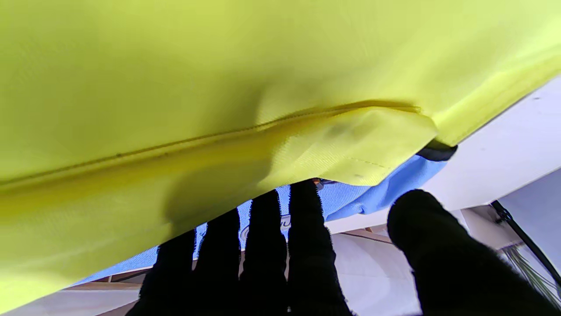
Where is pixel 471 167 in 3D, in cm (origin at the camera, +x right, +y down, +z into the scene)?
(30.5, 1.6, 36.0)

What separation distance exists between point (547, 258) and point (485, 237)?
0.478ft

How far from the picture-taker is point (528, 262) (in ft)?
2.118

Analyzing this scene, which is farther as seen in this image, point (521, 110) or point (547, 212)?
point (547, 212)

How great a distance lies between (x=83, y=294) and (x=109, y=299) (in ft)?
0.129

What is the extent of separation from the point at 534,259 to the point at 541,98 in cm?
69.4

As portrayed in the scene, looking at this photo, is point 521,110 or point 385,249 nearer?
point 521,110

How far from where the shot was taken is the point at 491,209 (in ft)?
2.474

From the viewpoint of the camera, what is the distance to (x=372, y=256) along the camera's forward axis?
582 mm

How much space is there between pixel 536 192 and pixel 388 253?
53.1 centimetres

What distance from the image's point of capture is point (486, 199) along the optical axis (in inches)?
24.06

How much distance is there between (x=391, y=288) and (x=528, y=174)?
38.9cm

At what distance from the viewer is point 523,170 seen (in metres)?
0.469

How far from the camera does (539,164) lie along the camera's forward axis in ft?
1.529

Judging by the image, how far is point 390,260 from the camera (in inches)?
23.44

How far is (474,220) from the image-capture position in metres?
0.699

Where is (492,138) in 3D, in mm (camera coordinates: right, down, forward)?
(273, -23, 289)

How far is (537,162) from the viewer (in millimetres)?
448

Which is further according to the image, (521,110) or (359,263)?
(359,263)

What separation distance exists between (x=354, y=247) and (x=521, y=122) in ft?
1.342

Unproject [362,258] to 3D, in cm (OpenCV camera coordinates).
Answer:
(21.8, 24.0, 56.5)
